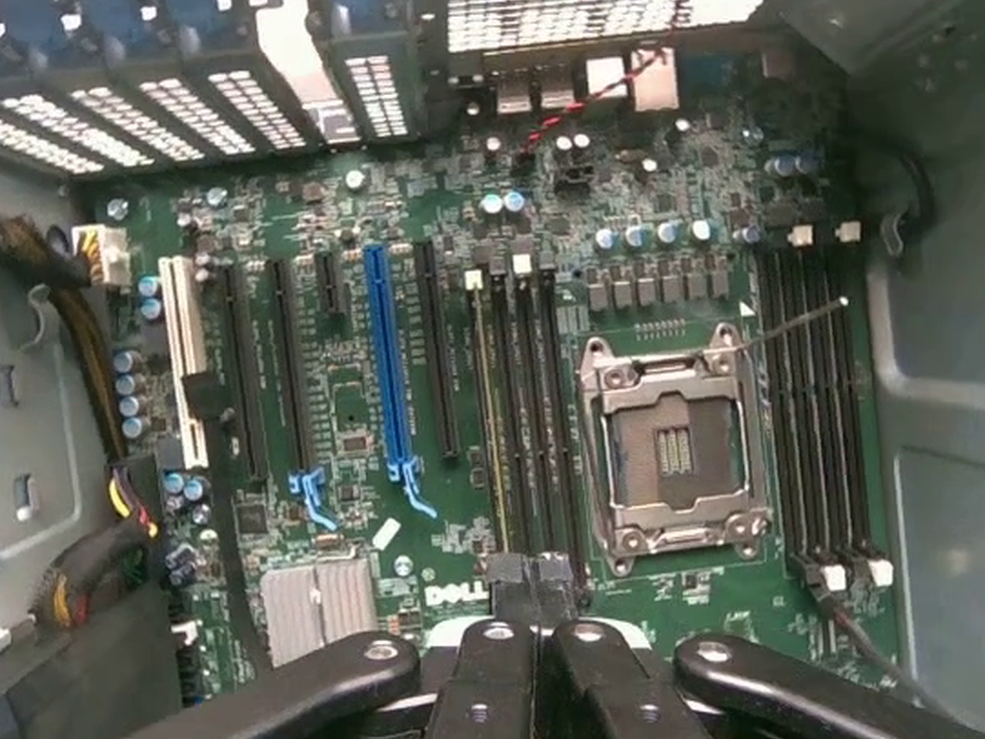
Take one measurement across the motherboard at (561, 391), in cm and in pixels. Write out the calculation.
Physical size ~ 32.1 cm
Edge pixels: (124, 431), (869, 363)
Apparent size = sqrt((869 - 124)**2 + (431 - 363)**2) = 748 px
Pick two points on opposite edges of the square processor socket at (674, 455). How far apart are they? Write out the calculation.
Physical size ~ 8.5 cm
Edge pixels: (663, 353), (684, 548)
Apparent size = sqrt((684 - 663)**2 + (548 - 353)**2) = 196 px
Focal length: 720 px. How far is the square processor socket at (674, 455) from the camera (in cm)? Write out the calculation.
Depth = focal length * physical size / apparent size = 720 * 8.5 / 196 = 31.2 cm
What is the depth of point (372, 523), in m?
0.309
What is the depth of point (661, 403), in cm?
30.8
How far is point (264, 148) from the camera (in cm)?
28.8
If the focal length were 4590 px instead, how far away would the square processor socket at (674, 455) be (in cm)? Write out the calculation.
Depth = focal length * physical size / apparent size = 4590 * 8.5 / 196 = 199.1 cm
